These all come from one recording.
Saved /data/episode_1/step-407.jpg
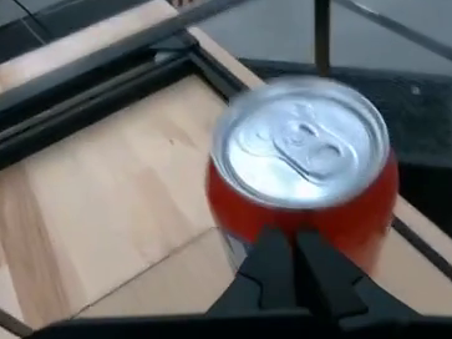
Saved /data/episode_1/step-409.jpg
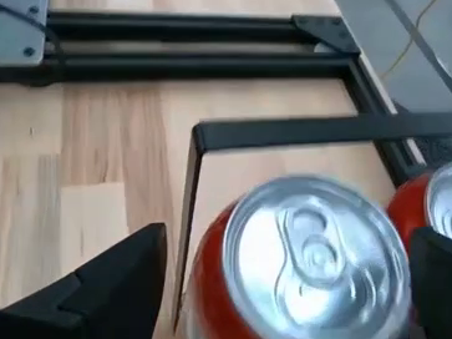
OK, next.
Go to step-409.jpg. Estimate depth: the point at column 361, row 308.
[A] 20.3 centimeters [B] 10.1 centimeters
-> B
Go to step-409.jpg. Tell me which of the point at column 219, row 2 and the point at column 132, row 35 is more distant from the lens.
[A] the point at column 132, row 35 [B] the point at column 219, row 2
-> B
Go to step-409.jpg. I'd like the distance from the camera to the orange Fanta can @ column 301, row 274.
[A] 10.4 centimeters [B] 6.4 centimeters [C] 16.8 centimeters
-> A
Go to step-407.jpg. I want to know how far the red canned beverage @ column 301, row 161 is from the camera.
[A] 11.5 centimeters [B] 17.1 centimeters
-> A
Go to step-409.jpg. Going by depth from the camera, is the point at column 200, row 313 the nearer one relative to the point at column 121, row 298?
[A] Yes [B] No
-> B
